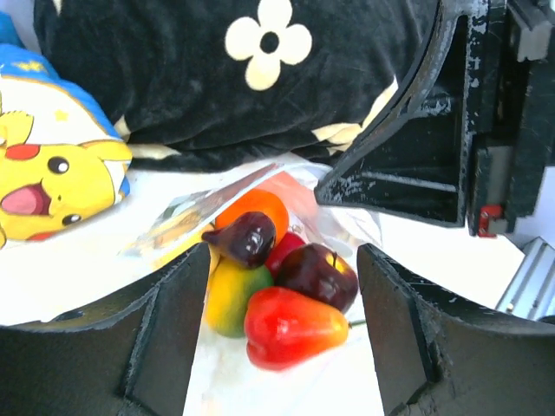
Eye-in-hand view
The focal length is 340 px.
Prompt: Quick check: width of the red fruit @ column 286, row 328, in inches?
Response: 2.7 inches

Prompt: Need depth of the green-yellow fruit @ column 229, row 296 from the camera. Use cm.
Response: 29.2 centimeters

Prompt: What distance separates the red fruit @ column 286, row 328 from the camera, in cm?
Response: 24.3 centimeters

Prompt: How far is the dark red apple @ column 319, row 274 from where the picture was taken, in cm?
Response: 29.7 centimeters

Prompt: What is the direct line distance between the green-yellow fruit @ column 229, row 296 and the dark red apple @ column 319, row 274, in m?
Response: 0.081 meters

